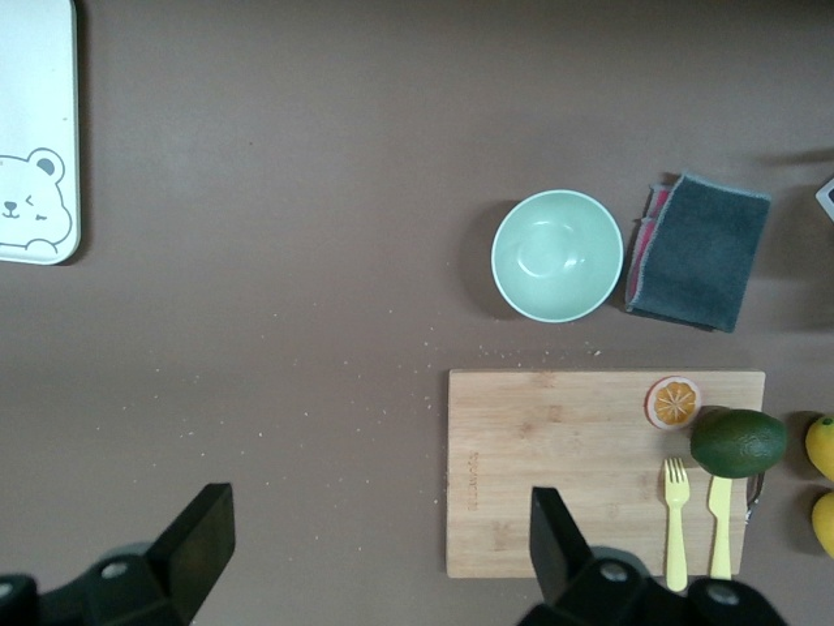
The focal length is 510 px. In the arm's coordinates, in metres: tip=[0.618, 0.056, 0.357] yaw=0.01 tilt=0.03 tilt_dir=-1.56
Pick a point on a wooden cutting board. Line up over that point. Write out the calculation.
Wooden cutting board: at (575, 433)
Going straight down, the gripper lands at: (406, 321)
Offset right in the image ≈ 0.174 m
Offset up in the image ≈ -0.120 m
Image right, in the arm's axes = (cos(yaw), sin(yaw)) = (cos(0.01), sin(0.01)) = (1.000, 0.010)
Image up, in the arm's axes = (-sin(yaw), cos(yaw)) = (-0.010, 1.000)
Move = offset right * image right + offset up * image up = 0.174 * (1.000, 0.010) + (-0.120) * (-0.010, 1.000) = (0.175, -0.118) m
New position = tip + move = (0.618, 0.056) + (0.175, -0.118) = (0.793, -0.062) m
Distance to move = sqrt(0.175^2 + (-0.118)^2) = 0.211 m
Lined up already (within 0.02 m)? 0.211 >= 0.02, so no
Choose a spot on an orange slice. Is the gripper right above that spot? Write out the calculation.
Orange slice: at (673, 401)
Going straight down, the gripper lands at: (406, 321)
Offset right in the image ≈ 0.273 m
Offset up in the image ≈ -0.085 m
Image right, in the arm's axes = (cos(yaw), sin(yaw)) = (cos(0.01), sin(0.01)) = (1.000, 0.010)
Image up, in the arm's axes = (-sin(yaw), cos(yaw)) = (-0.010, 1.000)
Move = offset right * image right + offset up * image up = 0.273 * (1.000, 0.010) + (-0.085) * (-0.010, 1.000) = (0.274, -0.082) m
New position = tip + move = (0.618, 0.056) + (0.274, -0.082) = (0.892, -0.026) m
Distance to move = sqrt(0.274^2 + (-0.082)^2) = 0.286 m
Lined up (within 0.02 m)? 0.286 >= 0.02, so no
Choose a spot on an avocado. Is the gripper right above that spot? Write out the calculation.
Avocado: at (736, 442)
Going straight down, the gripper lands at: (406, 321)
Offset right in the image ≈ 0.310 m
Offset up in the image ≈ -0.110 m
Image right, in the arm's axes = (cos(yaw), sin(yaw)) = (cos(0.01), sin(0.01)) = (1.000, 0.010)
Image up, in the arm's axes = (-sin(yaw), cos(yaw)) = (-0.010, 1.000)
Move = offset right * image right + offset up * image up = 0.310 * (1.000, 0.010) + (-0.110) * (-0.010, 1.000) = (0.311, -0.107) m
New position = tip + move = (0.618, 0.056) + (0.311, -0.107) = (0.929, -0.051) m
Distance to move = sqrt(0.311^2 + (-0.107)^2) = 0.329 m
Lined up (within 0.02 m)? 0.329 >= 0.02, so no
